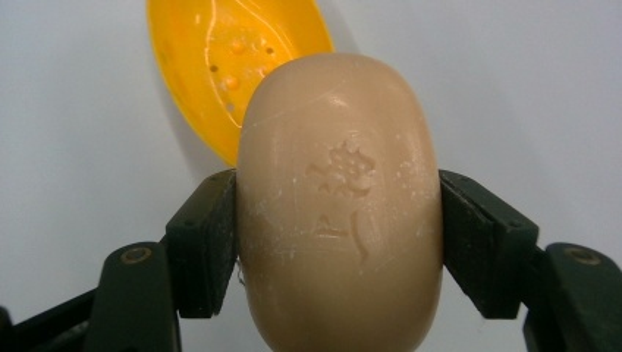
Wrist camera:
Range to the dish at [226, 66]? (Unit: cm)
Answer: 16.6cm.
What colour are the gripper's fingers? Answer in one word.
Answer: Black
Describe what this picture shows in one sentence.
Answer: A gripper holds a tan, rounded bar that looks like soap above a pale surface, with part of a yellow-orange dish behind it.
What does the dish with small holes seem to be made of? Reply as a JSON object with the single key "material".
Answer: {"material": "plastic"}
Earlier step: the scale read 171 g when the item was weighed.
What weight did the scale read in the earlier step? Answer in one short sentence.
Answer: The scale read 171 g.
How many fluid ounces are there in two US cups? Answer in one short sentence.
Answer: There are 16 US fluid ounces in two US cups.
